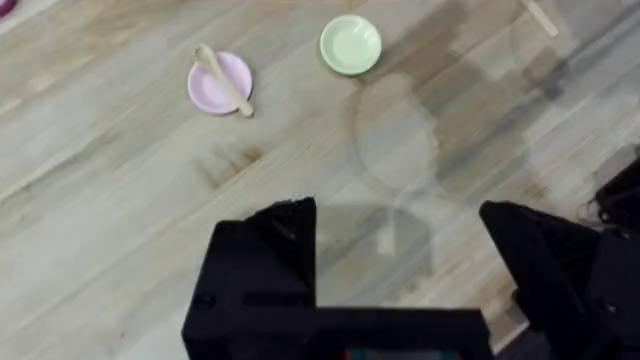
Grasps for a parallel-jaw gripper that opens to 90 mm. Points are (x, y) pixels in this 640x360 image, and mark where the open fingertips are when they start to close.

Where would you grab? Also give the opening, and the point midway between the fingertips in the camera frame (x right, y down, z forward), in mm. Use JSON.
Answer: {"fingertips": [[186, 97], [252, 68]], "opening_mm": 90, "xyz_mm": [-123, -128, 461]}

